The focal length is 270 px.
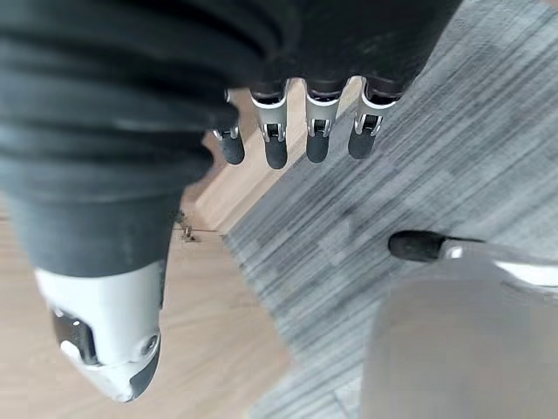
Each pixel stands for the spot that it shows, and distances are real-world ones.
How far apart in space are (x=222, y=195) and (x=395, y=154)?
1.450 ft

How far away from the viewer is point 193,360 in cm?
56.4

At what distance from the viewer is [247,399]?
2.109ft

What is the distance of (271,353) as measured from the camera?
0.74m

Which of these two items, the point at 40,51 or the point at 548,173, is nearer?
the point at 40,51

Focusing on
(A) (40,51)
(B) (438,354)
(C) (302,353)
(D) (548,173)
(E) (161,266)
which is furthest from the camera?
(C) (302,353)

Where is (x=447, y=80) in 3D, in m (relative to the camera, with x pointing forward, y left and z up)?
(0.568, -0.376, 0.294)

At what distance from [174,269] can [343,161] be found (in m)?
0.47

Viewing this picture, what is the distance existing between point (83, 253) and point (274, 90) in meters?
0.10

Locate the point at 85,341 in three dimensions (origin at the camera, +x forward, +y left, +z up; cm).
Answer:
(6.6, 4.3, -2.8)

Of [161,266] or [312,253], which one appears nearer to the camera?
[161,266]

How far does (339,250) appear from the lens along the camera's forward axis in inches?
26.07

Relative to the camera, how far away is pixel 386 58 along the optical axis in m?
0.07

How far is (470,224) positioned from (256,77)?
2.065ft

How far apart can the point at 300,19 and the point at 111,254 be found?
0.06 metres

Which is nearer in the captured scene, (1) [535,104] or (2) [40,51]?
(2) [40,51]

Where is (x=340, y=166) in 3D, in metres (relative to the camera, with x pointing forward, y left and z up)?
(0.668, -0.181, 0.138)

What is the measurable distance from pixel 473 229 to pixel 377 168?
22.1 centimetres

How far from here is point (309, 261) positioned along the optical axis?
69.6 cm

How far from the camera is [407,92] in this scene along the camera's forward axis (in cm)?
60.3

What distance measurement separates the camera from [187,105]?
0.05m

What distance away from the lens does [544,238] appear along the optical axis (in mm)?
490

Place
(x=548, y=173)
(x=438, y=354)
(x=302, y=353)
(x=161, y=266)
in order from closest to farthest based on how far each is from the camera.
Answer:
(x=161, y=266) → (x=438, y=354) → (x=548, y=173) → (x=302, y=353)
